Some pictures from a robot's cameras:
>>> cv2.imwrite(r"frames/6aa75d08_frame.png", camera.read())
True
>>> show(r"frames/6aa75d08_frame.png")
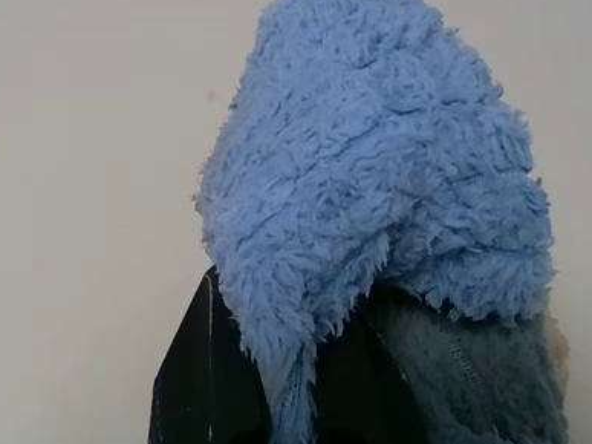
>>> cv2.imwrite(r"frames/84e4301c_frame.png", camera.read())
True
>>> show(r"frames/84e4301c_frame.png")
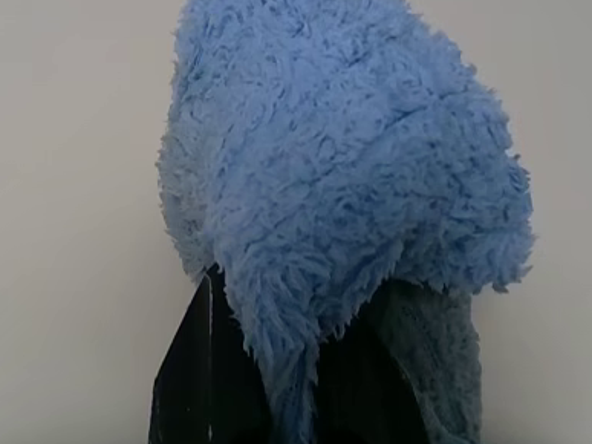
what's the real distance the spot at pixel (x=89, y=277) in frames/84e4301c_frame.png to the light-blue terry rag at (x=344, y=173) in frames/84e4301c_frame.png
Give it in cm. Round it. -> About 6 centimeters apart.
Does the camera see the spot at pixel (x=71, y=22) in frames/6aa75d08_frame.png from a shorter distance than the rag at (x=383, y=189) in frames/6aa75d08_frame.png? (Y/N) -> N
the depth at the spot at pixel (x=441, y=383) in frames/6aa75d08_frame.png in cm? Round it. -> Depth: 10 centimeters.
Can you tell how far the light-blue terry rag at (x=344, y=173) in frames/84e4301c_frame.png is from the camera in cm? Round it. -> Its depth is about 9 centimeters.
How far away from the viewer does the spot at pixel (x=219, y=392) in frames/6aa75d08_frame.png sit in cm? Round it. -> Its depth is about 8 centimeters.
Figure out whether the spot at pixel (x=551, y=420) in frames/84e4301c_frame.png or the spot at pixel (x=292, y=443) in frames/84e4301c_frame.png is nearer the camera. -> The closer one is the spot at pixel (x=292, y=443) in frames/84e4301c_frame.png.
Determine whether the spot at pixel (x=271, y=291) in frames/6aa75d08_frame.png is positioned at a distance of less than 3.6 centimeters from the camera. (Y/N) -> N
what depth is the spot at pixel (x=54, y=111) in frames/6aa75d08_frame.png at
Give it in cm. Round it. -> 14 centimeters, roughly.
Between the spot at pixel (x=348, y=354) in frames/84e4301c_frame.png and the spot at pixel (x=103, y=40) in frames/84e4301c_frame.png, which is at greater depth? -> The spot at pixel (x=103, y=40) in frames/84e4301c_frame.png lies farther out.
